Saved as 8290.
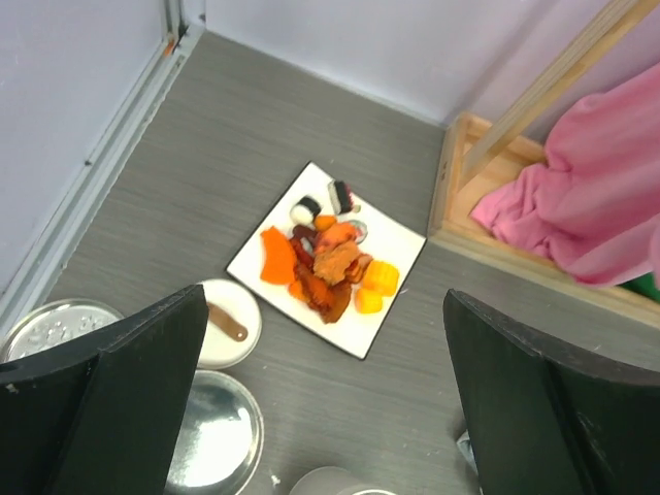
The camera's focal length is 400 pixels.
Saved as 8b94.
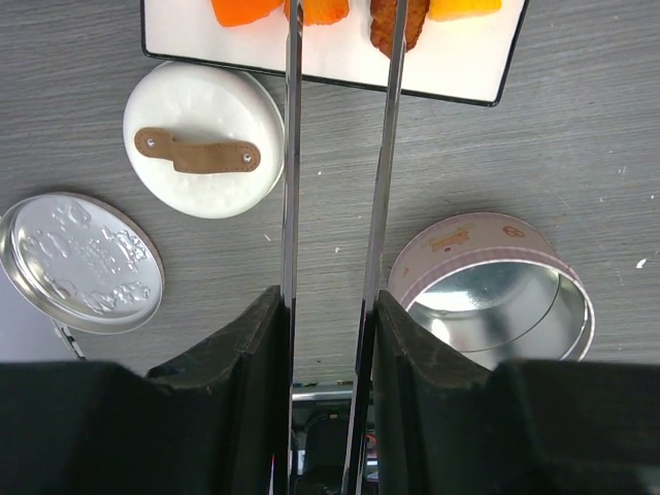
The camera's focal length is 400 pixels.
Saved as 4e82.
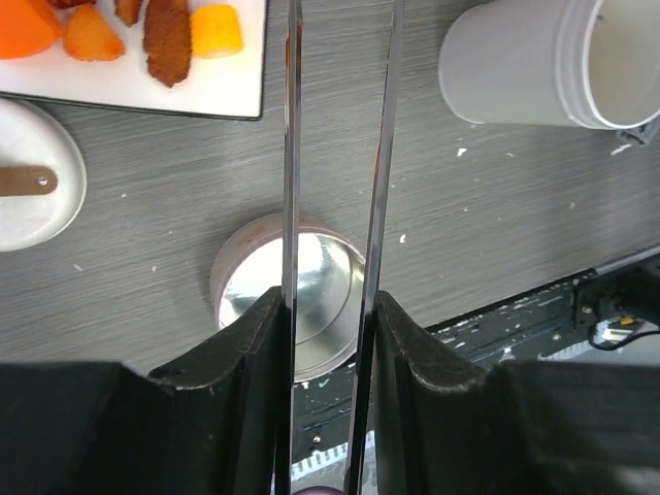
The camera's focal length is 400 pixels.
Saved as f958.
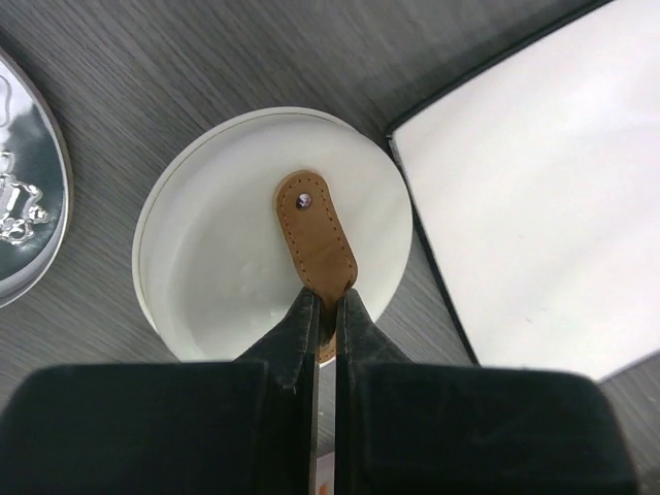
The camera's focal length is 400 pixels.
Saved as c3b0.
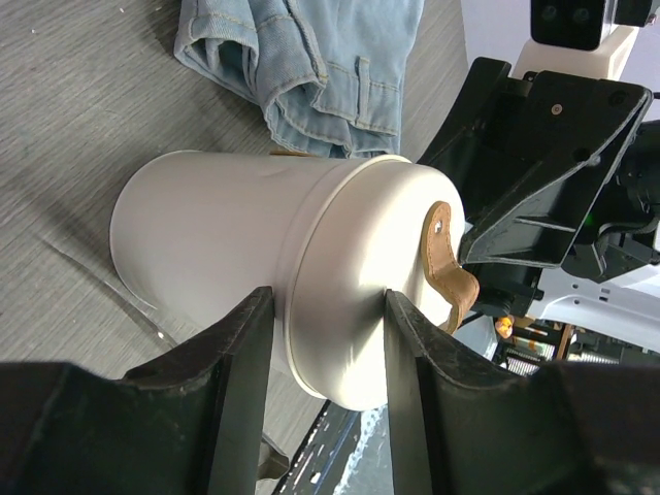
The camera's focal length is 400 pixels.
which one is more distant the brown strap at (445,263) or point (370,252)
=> The brown strap at (445,263).
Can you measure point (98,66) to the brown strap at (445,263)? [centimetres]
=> 19.8 cm.
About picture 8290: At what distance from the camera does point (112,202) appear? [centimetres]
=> 53.0 cm.
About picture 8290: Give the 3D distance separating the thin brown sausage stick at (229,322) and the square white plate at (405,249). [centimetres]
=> 27.4 cm.
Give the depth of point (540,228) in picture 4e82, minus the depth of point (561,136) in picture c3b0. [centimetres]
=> 26.6 cm.
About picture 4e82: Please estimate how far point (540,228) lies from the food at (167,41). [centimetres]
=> 43.6 cm.
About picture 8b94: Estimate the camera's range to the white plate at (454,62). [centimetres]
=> 23.3 cm.
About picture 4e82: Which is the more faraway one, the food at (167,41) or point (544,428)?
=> The food at (167,41).
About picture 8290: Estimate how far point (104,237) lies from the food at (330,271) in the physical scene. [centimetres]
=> 29.2 cm.
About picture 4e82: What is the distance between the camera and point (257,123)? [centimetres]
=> 33.5 cm.
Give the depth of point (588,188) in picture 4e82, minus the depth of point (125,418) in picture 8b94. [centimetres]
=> 45.7 cm.
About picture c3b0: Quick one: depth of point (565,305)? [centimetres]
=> 46.0 cm.
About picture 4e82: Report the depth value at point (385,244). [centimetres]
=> 41.3 cm.
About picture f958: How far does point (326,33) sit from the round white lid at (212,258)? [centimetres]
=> 10.8 cm.
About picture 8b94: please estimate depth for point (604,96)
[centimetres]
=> 25.5 cm.
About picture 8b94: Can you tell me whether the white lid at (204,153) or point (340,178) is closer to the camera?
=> The white lid at (204,153).
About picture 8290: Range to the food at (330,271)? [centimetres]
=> 51.6 cm.
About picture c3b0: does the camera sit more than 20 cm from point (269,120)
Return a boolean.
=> True
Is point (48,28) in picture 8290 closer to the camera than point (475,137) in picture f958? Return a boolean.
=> False
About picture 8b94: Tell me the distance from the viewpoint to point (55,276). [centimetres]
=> 35.6 cm.
